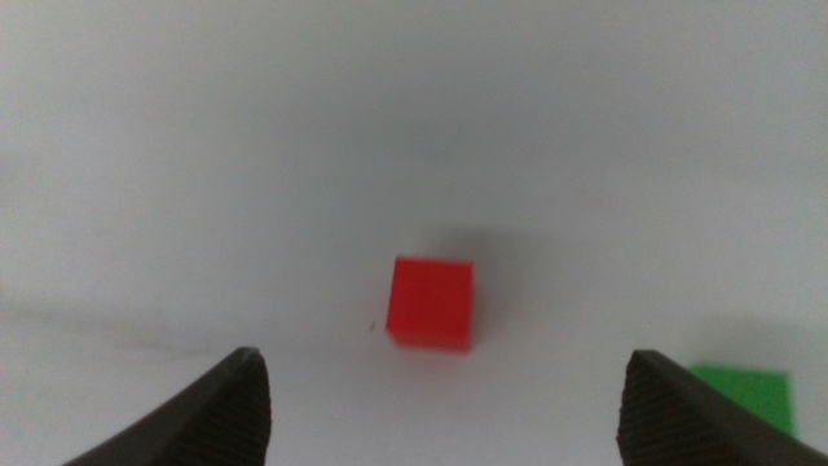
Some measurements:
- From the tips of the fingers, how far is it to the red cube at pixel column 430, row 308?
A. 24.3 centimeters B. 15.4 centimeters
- A.
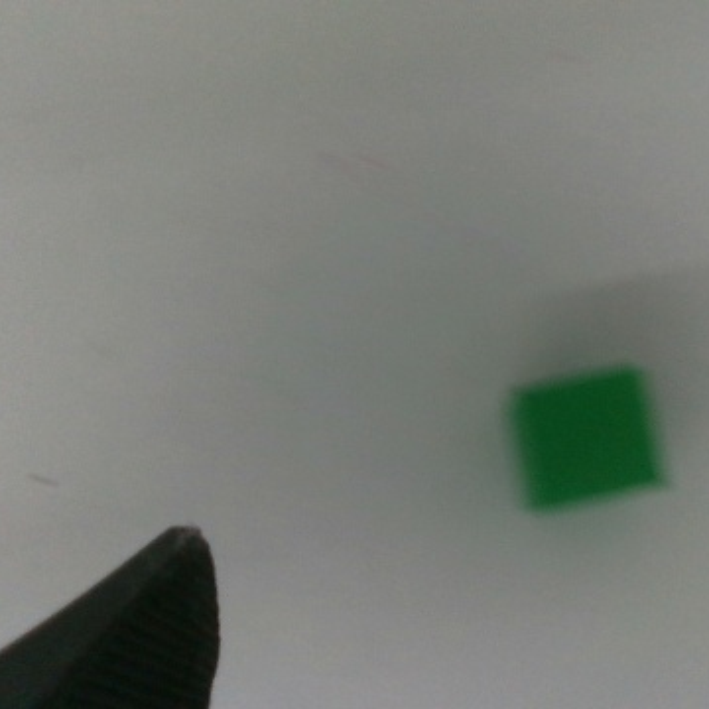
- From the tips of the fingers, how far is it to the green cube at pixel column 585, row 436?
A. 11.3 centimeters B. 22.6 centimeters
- B.
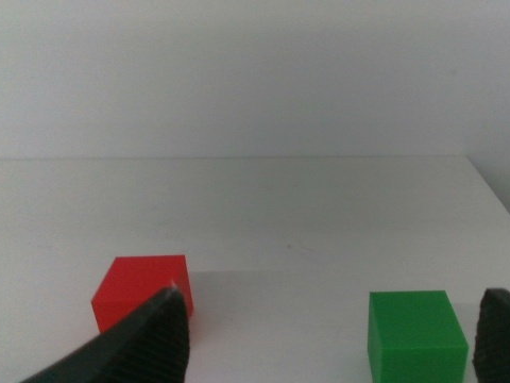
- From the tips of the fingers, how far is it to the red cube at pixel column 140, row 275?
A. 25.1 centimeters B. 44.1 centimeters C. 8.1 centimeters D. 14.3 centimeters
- A.
